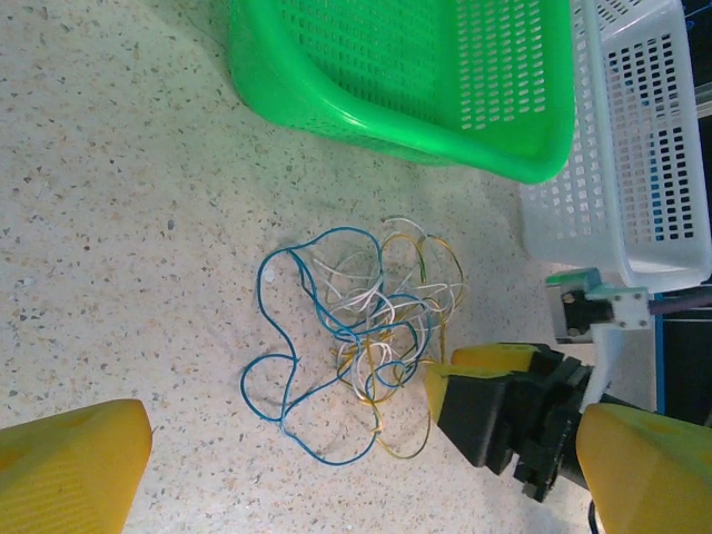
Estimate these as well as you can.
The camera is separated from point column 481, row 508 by 36.5 cm.
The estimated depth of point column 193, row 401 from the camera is 23.0 cm.
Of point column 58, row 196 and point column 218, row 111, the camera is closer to point column 58, row 196.
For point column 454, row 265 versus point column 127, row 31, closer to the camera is point column 127, row 31.
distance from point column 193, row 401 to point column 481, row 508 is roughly 27.2 cm
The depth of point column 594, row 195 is 35.6 cm.
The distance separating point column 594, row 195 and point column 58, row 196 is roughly 37.2 cm.
